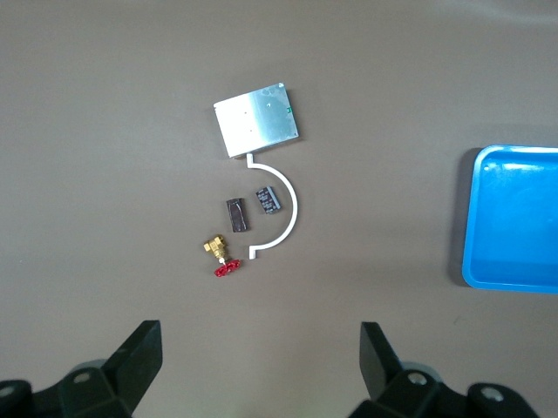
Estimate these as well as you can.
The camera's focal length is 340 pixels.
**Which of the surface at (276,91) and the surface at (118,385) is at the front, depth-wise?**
the surface at (118,385)

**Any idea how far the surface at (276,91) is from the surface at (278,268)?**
0.330m

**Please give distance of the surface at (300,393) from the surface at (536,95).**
0.726m

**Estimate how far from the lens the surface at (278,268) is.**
0.663m

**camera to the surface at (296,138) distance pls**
0.636m

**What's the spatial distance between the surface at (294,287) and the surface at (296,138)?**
0.288m

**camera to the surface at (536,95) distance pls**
0.608m

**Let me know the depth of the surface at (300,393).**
0.687m

